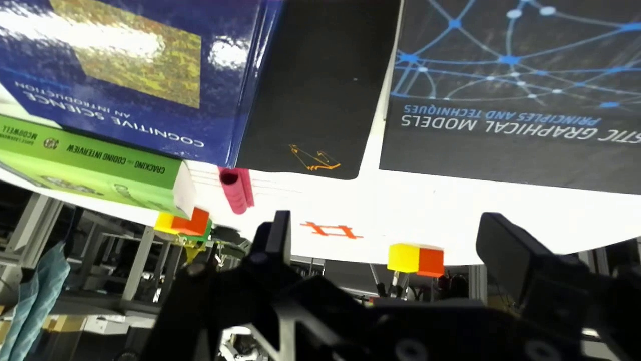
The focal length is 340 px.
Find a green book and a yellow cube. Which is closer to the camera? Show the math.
Green book: pixel (102, 168), depth ≈ 43.3 cm
Yellow cube: pixel (403, 257), depth ≈ 71.9 cm
Comparison: 43.3 < 71.9
Closer: green book
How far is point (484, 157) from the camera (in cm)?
23.1
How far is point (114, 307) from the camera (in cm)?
282.2
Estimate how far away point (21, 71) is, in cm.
24.3
